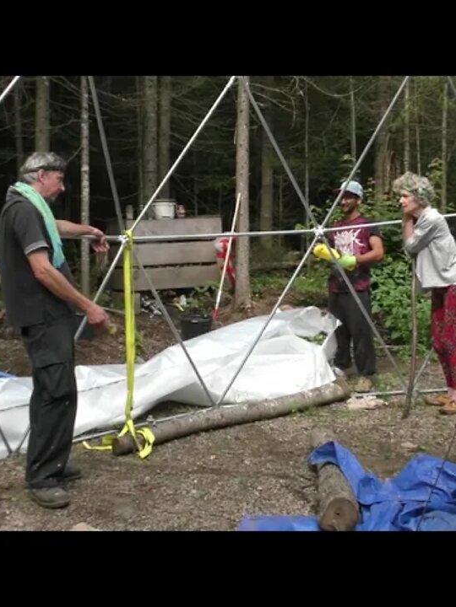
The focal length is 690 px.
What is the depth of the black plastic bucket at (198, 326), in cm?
735.9
